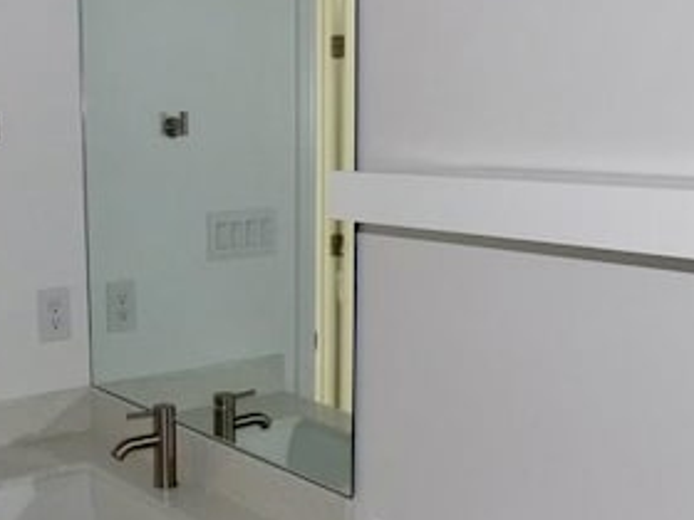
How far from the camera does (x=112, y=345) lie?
243cm

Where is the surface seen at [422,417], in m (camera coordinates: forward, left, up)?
(1.65, -0.11, -0.24)

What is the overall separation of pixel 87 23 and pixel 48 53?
111 mm

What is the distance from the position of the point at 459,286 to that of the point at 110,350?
113 centimetres

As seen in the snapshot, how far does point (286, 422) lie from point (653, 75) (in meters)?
0.97

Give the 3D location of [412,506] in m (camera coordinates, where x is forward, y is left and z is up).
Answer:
(1.68, -0.10, -0.39)

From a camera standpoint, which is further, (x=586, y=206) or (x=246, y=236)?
(x=246, y=236)

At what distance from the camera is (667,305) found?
51.6 inches

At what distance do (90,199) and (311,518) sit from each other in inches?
37.6

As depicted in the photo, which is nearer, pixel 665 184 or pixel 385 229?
pixel 665 184

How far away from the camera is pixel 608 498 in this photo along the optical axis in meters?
1.40

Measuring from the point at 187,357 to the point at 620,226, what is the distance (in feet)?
4.34

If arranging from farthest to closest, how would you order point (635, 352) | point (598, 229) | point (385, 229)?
point (385, 229) > point (635, 352) > point (598, 229)

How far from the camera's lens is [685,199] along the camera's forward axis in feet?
3.51

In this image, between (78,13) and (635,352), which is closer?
(635,352)

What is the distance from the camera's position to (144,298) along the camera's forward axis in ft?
7.75

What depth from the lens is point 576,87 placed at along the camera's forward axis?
139 centimetres

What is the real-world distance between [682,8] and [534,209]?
30 centimetres

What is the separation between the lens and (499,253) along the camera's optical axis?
1510mm

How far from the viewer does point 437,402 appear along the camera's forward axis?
63.9 inches

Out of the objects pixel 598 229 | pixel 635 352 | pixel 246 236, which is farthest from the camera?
pixel 246 236

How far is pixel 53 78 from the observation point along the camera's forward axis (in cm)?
232

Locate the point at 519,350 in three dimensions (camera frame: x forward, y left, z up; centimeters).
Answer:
(149, -24, -12)
